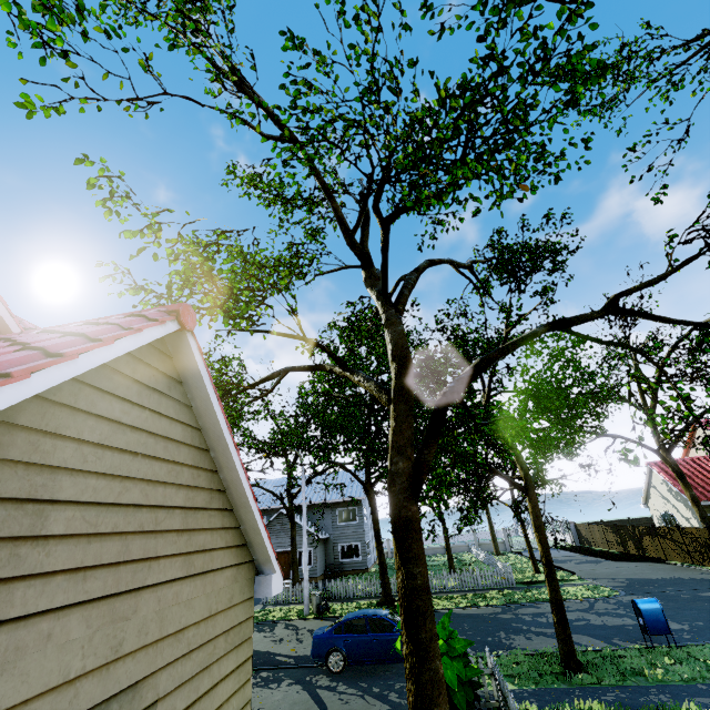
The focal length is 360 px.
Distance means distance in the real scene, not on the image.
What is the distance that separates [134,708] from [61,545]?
69.5 inches

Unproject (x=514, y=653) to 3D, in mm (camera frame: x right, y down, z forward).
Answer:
(5147, 9665, 11477)

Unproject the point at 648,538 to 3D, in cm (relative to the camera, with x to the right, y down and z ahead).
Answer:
(2237, 1400, 2706)

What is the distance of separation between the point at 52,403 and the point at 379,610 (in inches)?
526

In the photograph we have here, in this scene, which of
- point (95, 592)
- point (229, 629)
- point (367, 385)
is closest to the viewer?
point (95, 592)

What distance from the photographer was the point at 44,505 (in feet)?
8.99

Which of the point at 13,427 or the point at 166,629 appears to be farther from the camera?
the point at 166,629

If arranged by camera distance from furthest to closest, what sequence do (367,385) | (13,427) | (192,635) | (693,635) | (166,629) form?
(693,635)
(367,385)
(192,635)
(166,629)
(13,427)

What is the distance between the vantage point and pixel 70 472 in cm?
299

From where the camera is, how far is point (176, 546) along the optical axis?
13.5 ft

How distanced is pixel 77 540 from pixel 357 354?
7.35m

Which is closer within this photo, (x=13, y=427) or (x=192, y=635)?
(x=13, y=427)

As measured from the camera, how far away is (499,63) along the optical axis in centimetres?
412

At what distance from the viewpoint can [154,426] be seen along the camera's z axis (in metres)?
4.05

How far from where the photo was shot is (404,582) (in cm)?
447

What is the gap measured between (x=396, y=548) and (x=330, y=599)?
2188 centimetres

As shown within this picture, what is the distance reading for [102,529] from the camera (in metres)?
3.19

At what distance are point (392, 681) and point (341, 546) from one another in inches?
945

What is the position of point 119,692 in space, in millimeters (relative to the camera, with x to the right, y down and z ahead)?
(-2057, 2948, 3098)

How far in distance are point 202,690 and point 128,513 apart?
247 centimetres

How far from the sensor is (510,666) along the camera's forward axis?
1012 centimetres

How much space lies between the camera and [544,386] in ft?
42.0

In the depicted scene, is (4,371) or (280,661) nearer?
(4,371)
